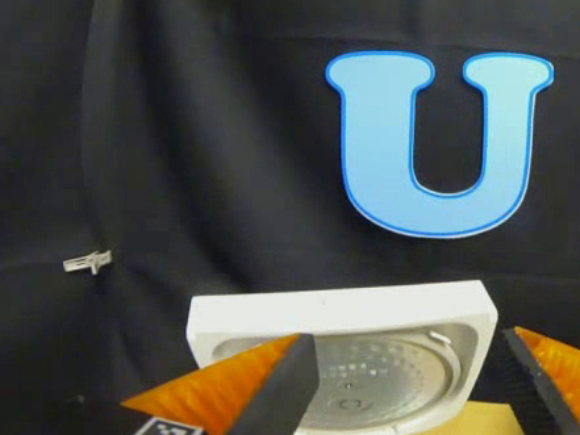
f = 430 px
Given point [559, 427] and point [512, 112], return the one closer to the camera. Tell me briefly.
Looks like point [559, 427].
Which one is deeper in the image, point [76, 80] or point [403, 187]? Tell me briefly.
Point [76, 80], by depth.
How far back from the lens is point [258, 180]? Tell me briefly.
Approximately 68.5 cm.
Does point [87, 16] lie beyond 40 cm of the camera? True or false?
true
